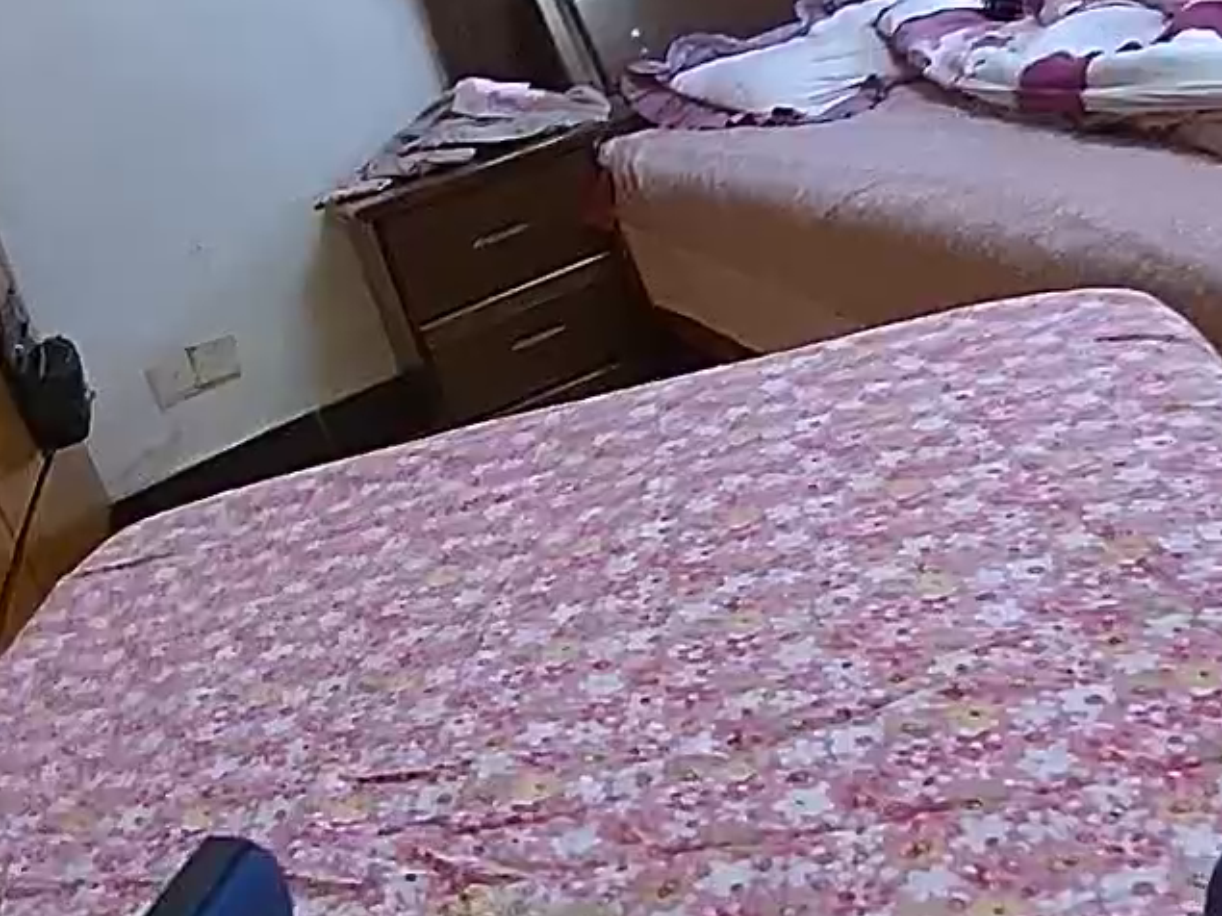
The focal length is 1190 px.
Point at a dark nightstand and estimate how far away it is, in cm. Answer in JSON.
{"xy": [509, 297], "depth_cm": 198.3}
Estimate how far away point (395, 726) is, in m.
0.368
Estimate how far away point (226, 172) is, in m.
2.010
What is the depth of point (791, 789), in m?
0.296
